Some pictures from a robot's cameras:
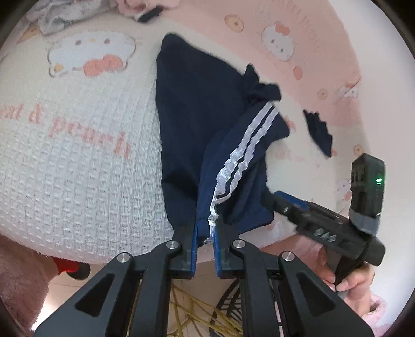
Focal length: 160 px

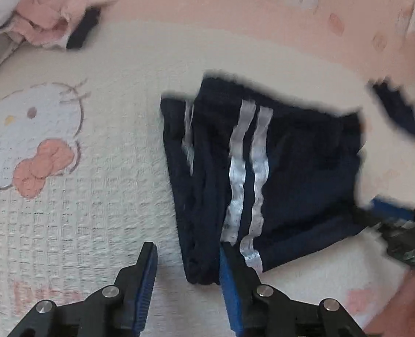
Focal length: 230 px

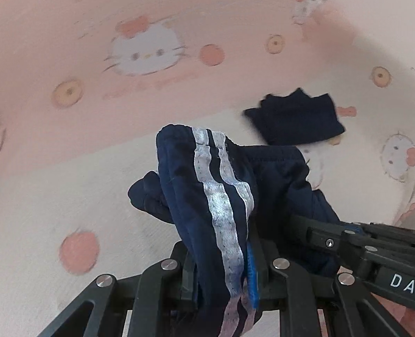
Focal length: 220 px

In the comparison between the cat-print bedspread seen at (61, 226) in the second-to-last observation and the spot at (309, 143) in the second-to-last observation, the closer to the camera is the cat-print bedspread seen at (61, 226) in the second-to-last observation.
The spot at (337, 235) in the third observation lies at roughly 96 millimeters from the camera.
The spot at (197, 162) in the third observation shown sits 97 millimeters from the camera.
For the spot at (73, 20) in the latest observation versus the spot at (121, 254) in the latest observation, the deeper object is the spot at (73, 20) in the latest observation.
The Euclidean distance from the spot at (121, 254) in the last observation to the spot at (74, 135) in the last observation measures 229 millimeters.
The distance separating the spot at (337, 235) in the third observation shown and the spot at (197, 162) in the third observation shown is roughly 83 millimeters.
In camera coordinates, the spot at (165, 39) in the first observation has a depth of 168 millimeters.
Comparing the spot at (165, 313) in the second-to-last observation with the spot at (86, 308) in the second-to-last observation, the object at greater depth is the spot at (165, 313) in the second-to-last observation.
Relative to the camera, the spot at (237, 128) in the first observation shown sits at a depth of 178 millimeters.
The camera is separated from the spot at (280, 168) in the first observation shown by 265 millimeters.
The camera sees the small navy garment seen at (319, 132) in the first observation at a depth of 446 millimeters.
